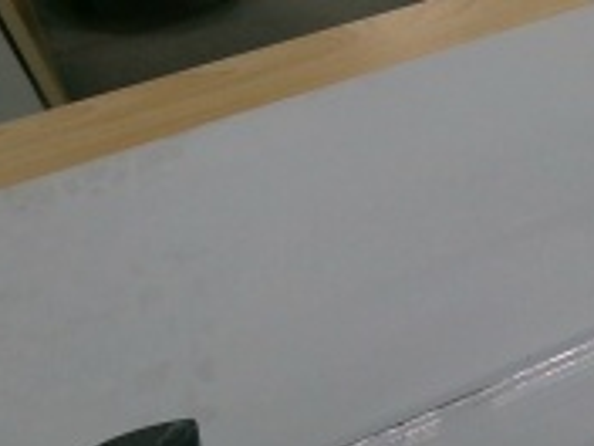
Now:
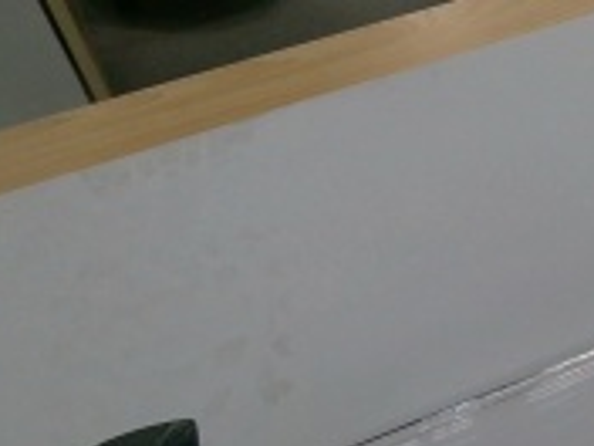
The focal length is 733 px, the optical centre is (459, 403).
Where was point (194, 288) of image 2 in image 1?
[116, 312]
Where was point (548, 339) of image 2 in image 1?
[477, 359]
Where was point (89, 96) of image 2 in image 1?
[43, 101]
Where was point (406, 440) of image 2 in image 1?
out of view
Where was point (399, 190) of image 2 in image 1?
[331, 207]
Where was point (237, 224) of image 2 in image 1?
[164, 244]
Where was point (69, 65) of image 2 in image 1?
[22, 71]
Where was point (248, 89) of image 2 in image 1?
[182, 101]
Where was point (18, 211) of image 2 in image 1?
out of view
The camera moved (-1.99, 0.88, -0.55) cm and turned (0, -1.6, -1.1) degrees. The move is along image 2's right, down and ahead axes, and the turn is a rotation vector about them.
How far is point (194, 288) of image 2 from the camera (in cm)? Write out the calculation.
Same point in image 1: (116, 312)
Lens distortion: small
Corrected for the turn = (116, 312) rotated by (0, 1.6, 1.1) degrees = (142, 307)
Disparity in x = 142 - 194 = -52 px
Pixels from centre = 142 - 459 = -317 px
Depth = (focal length · move right - pixels from centre · move ahead) / disparity = (733 · (-1.99) - (-317) · (-0.55)) / (-52) = (-1458.67 - 174.35) / (-52) = -1633.02 / (-52) = 31.4 cm
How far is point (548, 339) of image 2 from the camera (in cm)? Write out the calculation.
Same point in image 1: (477, 359)
Lens distortion: small
Corrected for the turn = (477, 359) rotated by (0, 1.6, 1.1) degrees = (498, 360)
Disparity in x = 498 - 548 = -50 px
Pixels from centre = 498 - 459 = 39 px
Depth = (focal length · move right - pixels from centre · move ahead) / disparity = (733 · (-1.99) - 39 · (-0.55)) / (-50) = (-1458.67 - (-21.45)) / (-50) = -1437.22 / (-50) = 28.7 cm
